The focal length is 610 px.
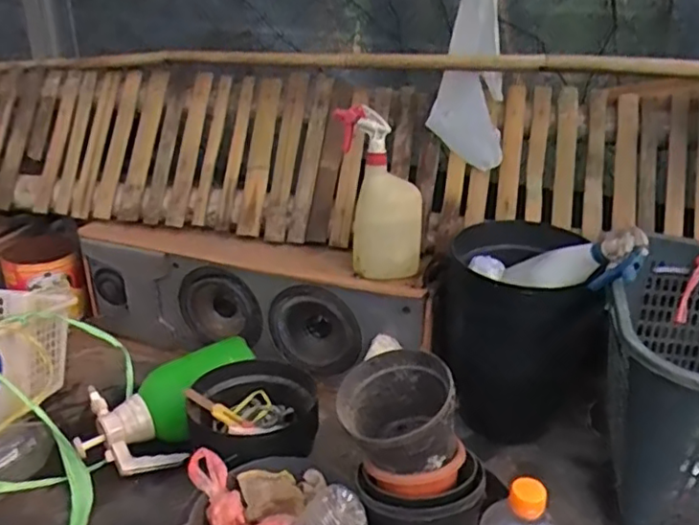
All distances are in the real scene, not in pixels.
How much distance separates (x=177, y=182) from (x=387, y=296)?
1.579 ft

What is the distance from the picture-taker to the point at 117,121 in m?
1.386

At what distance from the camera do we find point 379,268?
0.998 m

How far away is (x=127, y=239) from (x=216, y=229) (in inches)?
6.32

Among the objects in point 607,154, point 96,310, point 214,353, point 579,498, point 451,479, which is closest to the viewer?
point 451,479

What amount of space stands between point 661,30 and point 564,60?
437 mm

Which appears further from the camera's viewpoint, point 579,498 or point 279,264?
point 279,264

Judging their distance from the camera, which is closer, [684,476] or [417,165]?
[684,476]

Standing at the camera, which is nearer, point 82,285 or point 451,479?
point 451,479

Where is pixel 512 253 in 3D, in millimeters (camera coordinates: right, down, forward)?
(272, -15, 1021)

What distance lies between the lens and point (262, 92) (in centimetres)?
123.7

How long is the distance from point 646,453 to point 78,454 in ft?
2.430

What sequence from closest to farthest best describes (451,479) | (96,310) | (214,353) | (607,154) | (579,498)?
(451,479), (579,498), (214,353), (607,154), (96,310)

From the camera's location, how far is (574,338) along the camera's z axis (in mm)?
901

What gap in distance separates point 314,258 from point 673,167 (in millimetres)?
640

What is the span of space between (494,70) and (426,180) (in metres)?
0.222

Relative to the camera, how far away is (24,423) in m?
0.874

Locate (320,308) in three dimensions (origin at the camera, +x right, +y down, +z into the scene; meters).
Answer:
(-0.051, 0.081, 1.065)

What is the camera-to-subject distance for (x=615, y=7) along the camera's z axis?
3.707ft

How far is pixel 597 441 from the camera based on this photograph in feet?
3.241

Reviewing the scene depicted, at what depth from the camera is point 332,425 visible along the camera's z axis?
39.72 inches

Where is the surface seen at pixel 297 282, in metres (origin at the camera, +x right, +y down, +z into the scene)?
(-0.088, 0.033, 1.032)

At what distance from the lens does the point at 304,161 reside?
117.4 cm
